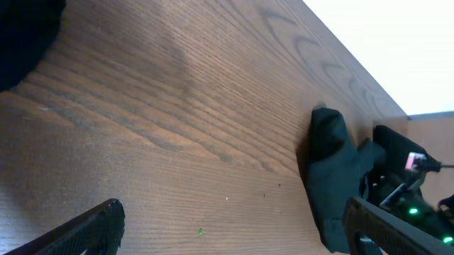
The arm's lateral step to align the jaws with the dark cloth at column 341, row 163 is 19.6cm right.
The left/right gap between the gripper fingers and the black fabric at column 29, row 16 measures 14.3cm left.
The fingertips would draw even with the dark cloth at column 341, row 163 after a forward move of 26.1cm.
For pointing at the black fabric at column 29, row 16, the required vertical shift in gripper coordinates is up.
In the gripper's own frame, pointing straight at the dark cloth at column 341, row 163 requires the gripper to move down.
